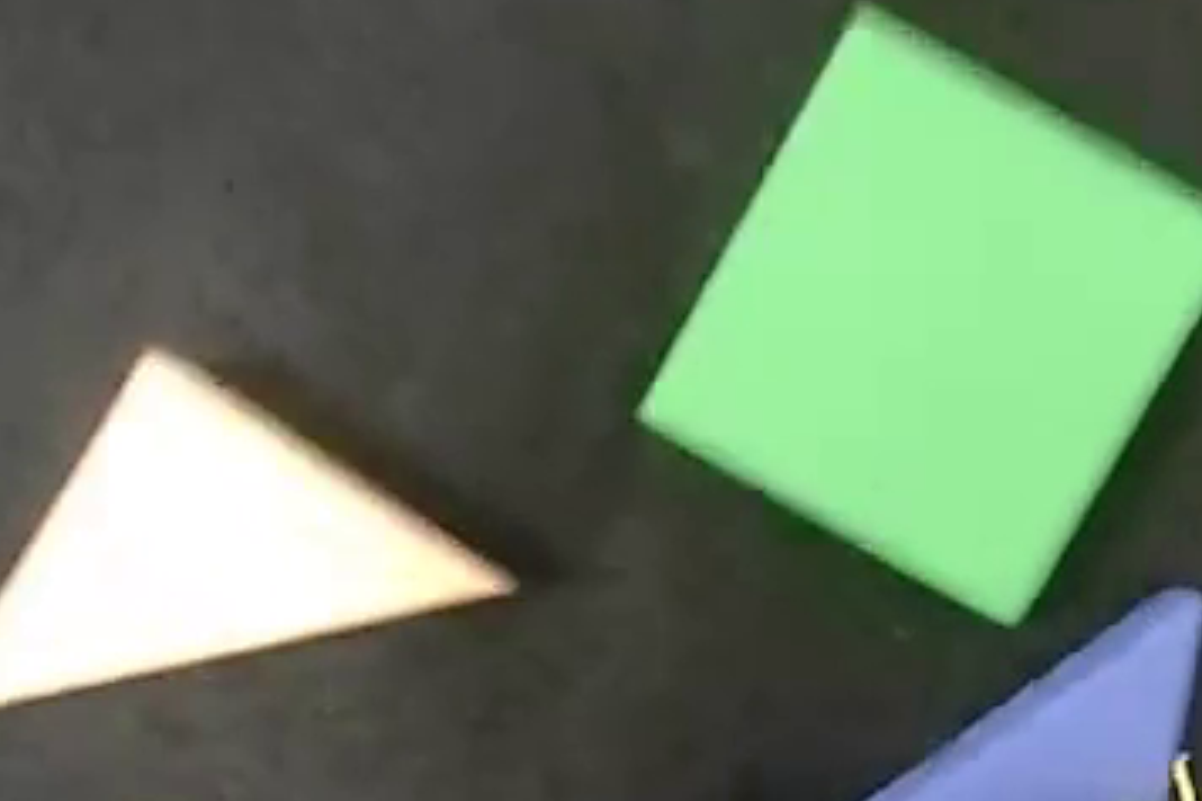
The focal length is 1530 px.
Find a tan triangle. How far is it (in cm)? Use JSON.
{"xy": [204, 535], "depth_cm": 12.4}
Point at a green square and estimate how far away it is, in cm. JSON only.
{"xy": [953, 299], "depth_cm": 11.7}
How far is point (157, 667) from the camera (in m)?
0.125
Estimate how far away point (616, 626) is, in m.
0.127
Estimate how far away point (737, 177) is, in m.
0.124
